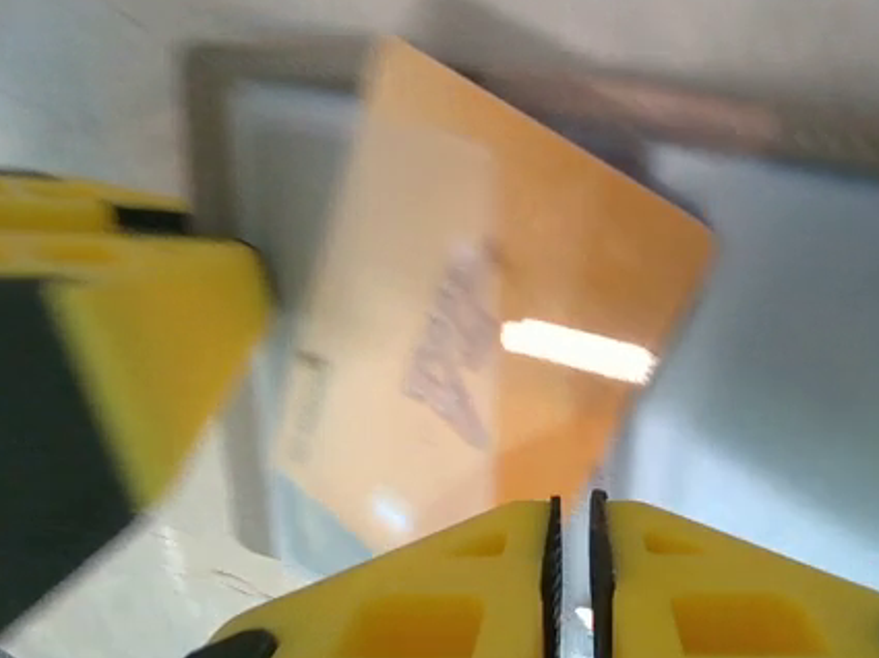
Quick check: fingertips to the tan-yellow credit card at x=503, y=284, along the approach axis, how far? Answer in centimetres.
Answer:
around 3.5 cm
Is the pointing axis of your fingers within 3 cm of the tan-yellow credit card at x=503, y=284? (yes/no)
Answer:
yes
